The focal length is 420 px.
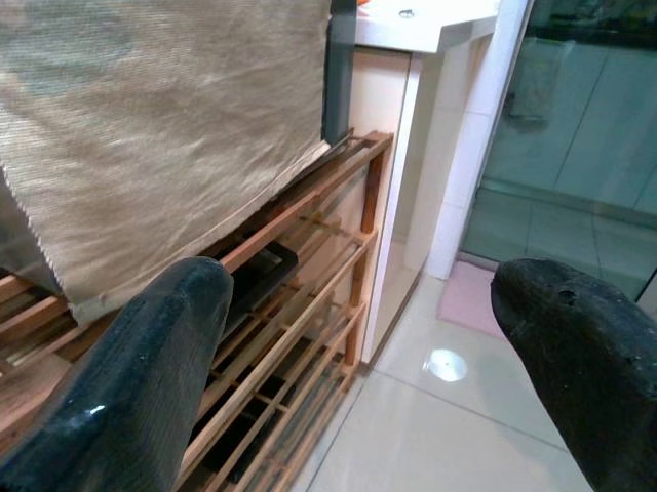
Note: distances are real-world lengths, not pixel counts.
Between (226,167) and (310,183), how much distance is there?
0.544ft

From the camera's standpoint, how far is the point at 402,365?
978mm

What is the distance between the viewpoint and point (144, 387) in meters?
0.06

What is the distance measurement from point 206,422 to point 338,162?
34.8 cm

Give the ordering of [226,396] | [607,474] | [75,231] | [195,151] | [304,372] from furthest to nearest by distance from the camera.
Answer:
[304,372] > [226,396] > [195,151] > [75,231] > [607,474]

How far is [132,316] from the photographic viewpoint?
0.225ft

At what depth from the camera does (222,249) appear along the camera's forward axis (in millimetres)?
356

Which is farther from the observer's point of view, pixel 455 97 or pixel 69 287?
pixel 455 97

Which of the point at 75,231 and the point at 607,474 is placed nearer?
the point at 607,474

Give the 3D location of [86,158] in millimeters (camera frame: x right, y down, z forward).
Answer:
(-131, -45, 219)

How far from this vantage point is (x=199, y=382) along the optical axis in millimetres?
84

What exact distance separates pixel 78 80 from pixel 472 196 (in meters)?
1.01

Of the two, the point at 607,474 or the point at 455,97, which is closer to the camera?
the point at 607,474

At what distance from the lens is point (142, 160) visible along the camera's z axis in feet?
0.81

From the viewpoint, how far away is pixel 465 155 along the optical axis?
1.04m

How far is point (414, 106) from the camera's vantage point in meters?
0.62

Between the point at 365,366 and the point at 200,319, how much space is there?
0.94m

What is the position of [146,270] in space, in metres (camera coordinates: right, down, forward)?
(-0.121, 0.019, 0.270)

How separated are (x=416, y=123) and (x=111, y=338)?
0.65 metres

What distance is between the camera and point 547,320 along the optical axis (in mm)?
79

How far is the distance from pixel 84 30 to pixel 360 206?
558mm

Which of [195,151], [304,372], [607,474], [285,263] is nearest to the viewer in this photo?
[607,474]

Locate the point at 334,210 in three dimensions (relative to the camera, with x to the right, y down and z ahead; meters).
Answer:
(0.008, -0.057, 0.754)
